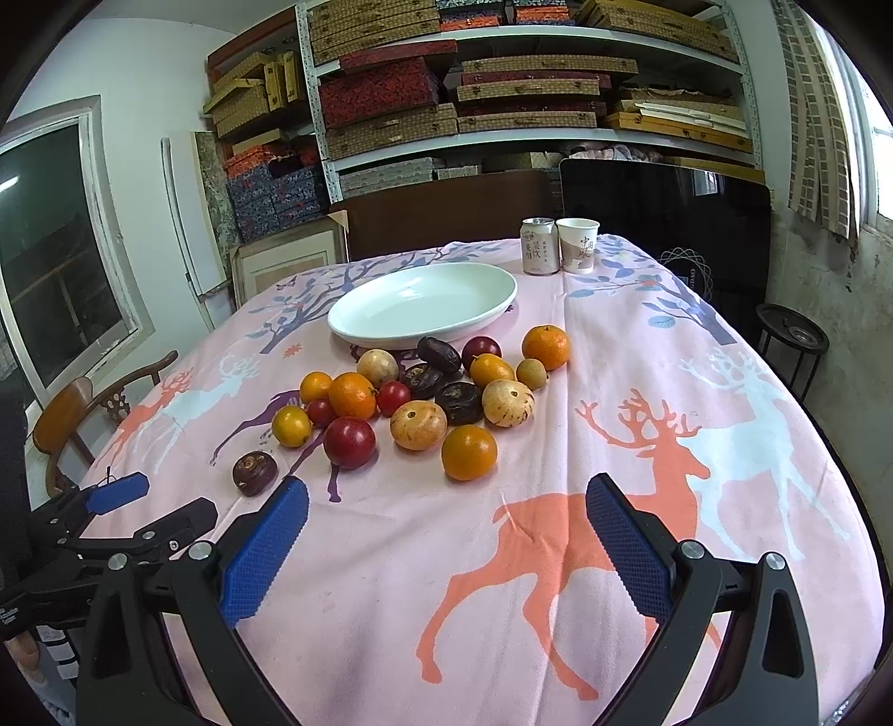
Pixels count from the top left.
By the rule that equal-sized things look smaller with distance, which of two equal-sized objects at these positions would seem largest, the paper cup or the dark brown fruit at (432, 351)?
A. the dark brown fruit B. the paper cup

A

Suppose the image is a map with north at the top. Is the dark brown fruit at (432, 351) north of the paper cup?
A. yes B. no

B

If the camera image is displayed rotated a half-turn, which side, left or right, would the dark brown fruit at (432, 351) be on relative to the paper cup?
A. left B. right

B

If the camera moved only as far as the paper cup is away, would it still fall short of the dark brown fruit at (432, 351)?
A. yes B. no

B

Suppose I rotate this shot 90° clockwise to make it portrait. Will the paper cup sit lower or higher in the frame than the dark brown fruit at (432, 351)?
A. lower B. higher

A

